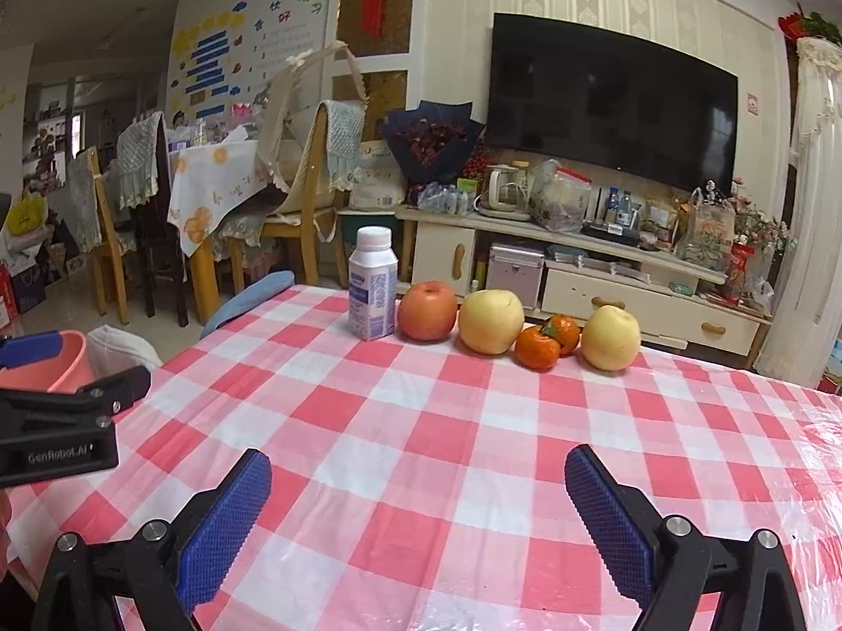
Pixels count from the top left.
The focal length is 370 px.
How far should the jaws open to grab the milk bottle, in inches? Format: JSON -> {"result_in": 2.3}
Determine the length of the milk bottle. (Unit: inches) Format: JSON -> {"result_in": 5.5}
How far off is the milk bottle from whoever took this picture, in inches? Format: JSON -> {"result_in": 16.6}
